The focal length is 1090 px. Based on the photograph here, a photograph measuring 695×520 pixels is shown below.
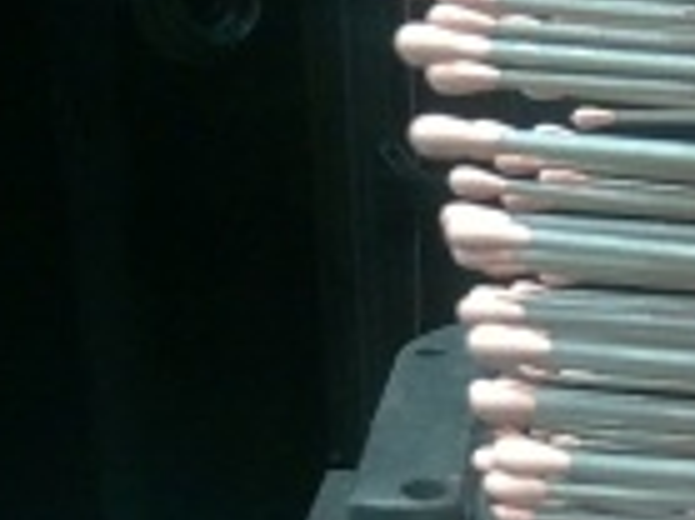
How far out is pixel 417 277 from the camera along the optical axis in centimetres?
150.2

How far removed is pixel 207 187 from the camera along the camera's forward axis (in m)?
1.430

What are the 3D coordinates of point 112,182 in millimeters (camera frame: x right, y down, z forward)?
(-264, -87, 1341)

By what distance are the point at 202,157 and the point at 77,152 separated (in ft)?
0.537

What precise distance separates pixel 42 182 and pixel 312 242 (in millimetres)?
391

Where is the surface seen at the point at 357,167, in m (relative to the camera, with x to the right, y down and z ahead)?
(0.018, -0.117, 1.423)

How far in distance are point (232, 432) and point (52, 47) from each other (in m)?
0.536

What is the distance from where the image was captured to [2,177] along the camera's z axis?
1256mm

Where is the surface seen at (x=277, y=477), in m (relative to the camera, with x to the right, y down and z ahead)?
(-0.094, 0.309, 1.562)

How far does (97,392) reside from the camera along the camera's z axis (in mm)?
1358

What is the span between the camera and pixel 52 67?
127.9cm

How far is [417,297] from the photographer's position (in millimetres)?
1509

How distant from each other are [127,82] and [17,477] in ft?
1.543

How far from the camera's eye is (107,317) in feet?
4.454

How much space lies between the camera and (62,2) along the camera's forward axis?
4.199ft

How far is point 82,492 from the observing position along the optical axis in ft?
4.470

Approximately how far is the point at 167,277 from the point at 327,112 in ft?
0.954
